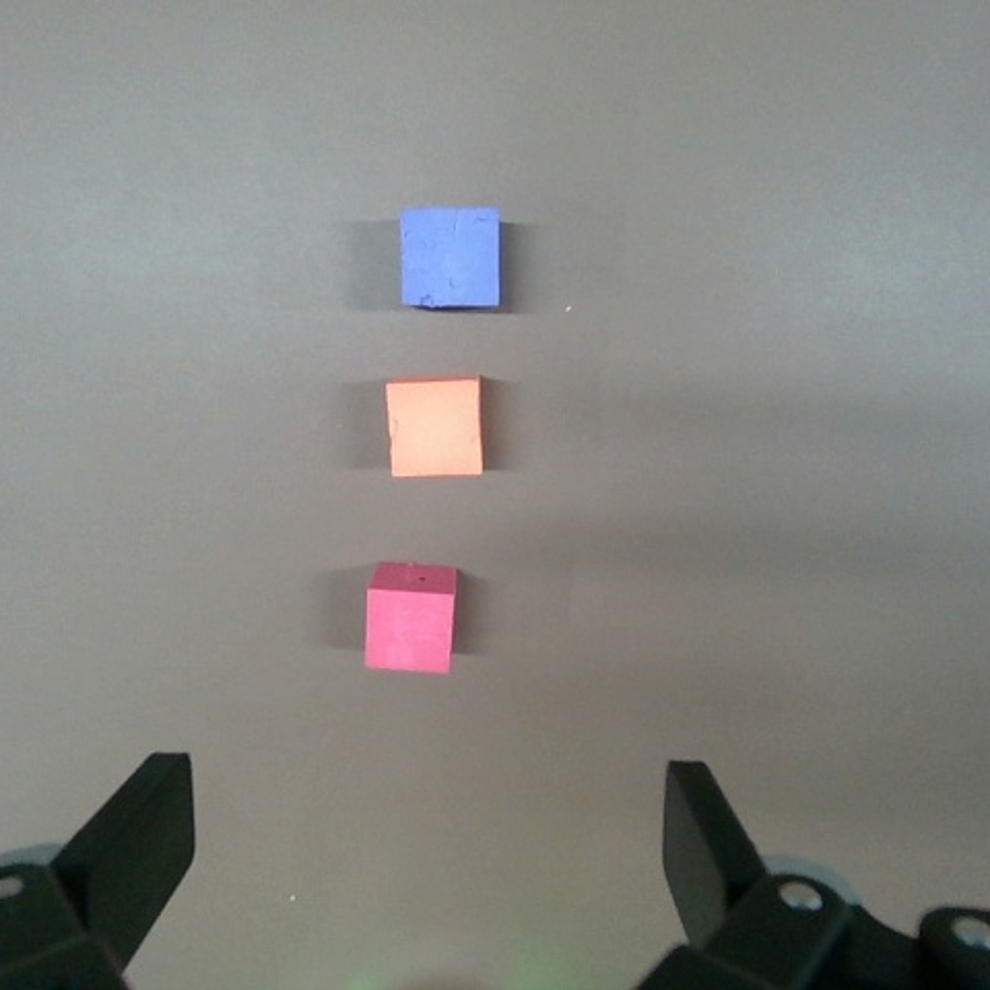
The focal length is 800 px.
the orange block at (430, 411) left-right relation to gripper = left
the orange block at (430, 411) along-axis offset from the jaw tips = 36.7 centimetres
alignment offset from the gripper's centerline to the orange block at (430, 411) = left by 2.3 centimetres, up by 9.1 centimetres
